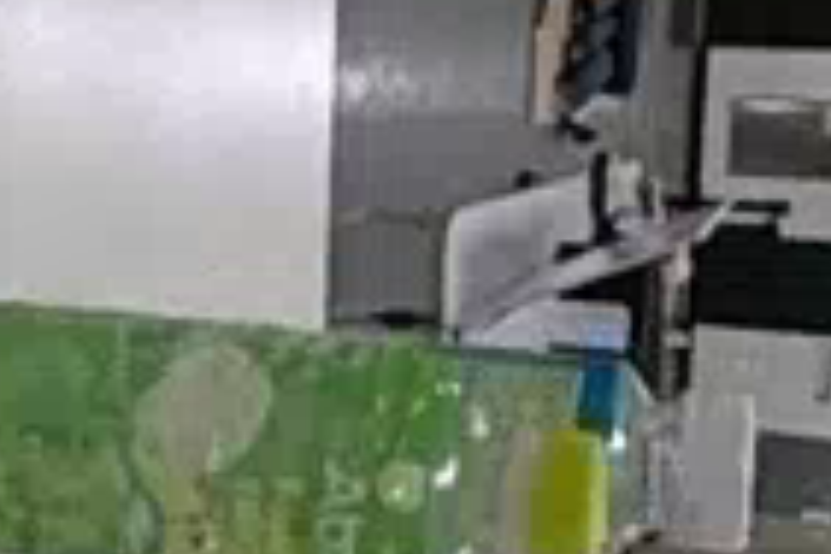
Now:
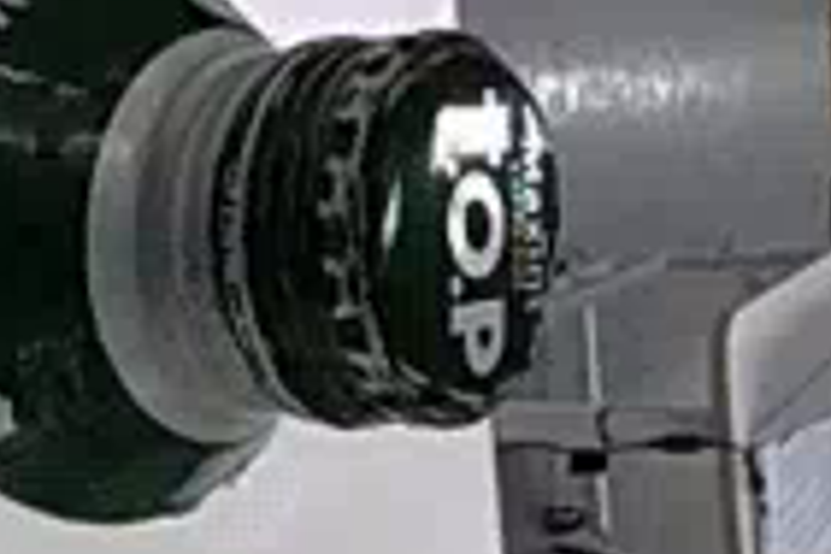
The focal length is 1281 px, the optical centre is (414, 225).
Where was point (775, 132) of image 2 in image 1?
[479, 117]
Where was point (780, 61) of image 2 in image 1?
[488, 58]
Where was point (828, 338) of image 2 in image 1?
[521, 259]
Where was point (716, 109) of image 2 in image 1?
[420, 95]
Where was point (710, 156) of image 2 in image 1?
[410, 138]
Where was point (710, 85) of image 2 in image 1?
[417, 72]
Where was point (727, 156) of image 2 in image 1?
[426, 141]
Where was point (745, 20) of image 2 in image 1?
[455, 17]
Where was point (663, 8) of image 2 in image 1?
out of view
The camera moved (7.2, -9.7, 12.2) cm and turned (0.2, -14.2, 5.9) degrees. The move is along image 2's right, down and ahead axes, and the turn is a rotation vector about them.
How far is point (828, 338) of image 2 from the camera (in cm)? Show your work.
Same point in image 1: (521, 259)
Lens distortion: small
With the camera's turn undone = (521, 259) rotated by (-0.2, 14.2, -5.9) degrees = (857, 237)
Disparity in y = 237 − 338 = -101 px
Pixels from centre = 237 − 225 = 12 px
Depth = (focal length × move down − pixels from centre × move ahead) ÷ disparity = (1281 × (-9.7) − 12 × 12.2) ÷ (-101) = (-12425.7 − 146.4) ÷ (-101) = -12572.1 ÷ (-101) = 124.5 cm
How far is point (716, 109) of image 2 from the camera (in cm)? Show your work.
Same point in image 1: (420, 95)
Lens distortion: small
With the camera's turn undone = (420, 95) rotated by (-0.2, 14.2, -5.9) degrees = (730, 79)
Disparity in y = 79 − 109 = -30 px
Pixels from centre = 79 − 225 = -146 px
Depth = (focal length × move down − pixels from centre × move ahead) ÷ disparity = (1281 × (-9.7) − (-146) × 12.2) ÷ (-30) = (-12425.7 − (-1781.2)) ÷ (-30) = -10644.5 ÷ (-30) = 354.8 cm
